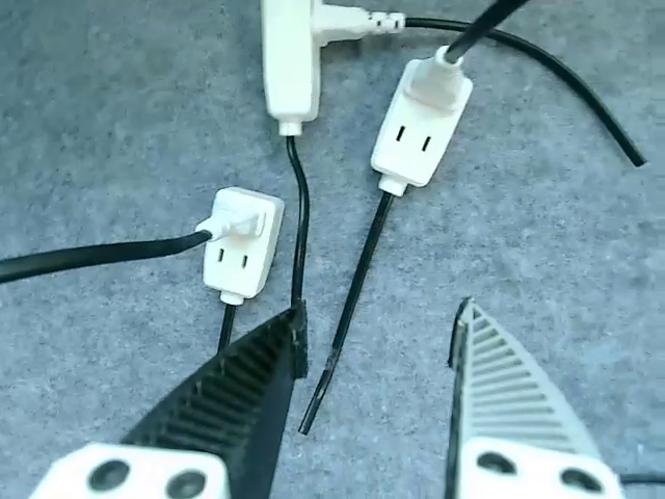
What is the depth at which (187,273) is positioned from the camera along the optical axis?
9.54 inches

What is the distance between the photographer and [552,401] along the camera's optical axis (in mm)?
89

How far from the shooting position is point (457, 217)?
221 millimetres

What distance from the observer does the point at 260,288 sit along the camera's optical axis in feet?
0.746

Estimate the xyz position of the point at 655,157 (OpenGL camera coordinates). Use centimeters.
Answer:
(14.2, 4.1, -20.6)

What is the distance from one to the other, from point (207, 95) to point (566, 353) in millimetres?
212

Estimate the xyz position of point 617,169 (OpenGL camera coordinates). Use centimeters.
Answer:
(12.6, 3.6, -20.8)

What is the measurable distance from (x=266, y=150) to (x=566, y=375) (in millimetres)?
182

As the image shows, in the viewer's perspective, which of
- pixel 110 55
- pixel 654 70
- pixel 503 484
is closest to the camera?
pixel 503 484

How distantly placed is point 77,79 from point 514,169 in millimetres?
212

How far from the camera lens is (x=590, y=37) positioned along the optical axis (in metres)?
0.200

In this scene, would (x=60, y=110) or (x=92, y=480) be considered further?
(x=60, y=110)

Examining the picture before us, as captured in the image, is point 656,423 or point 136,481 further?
point 656,423

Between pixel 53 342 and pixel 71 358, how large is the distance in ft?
0.042

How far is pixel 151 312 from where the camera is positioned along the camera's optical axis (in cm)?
24.9

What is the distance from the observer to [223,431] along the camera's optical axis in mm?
85

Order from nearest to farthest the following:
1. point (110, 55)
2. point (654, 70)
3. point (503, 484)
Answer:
point (503, 484)
point (654, 70)
point (110, 55)

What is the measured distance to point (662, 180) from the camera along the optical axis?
0.207 metres

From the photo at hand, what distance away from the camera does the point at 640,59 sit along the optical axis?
0.199 m

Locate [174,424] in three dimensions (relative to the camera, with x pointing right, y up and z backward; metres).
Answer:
(-0.028, -0.031, -0.085)

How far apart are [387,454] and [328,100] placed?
7.19 inches

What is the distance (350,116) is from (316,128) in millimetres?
17
